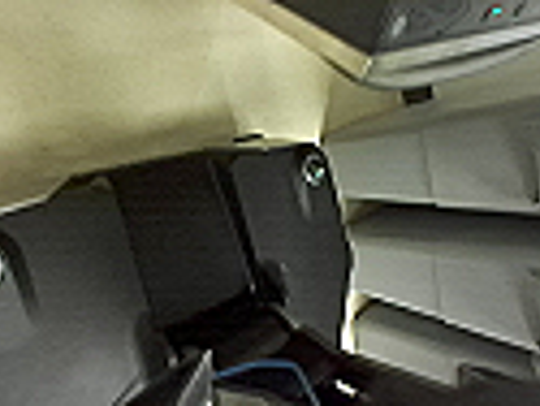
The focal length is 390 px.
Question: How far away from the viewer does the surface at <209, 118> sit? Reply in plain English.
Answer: The distance from the camera to the surface at <209, 118> is 93 centimetres.

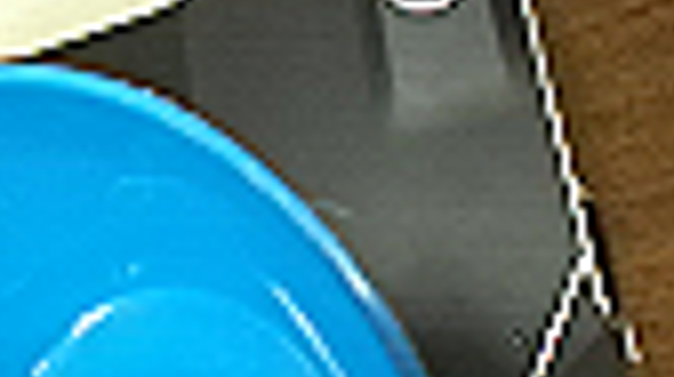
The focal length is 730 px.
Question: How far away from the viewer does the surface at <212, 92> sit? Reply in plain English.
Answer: The distance from the camera to the surface at <212, 92> is 50 centimetres.

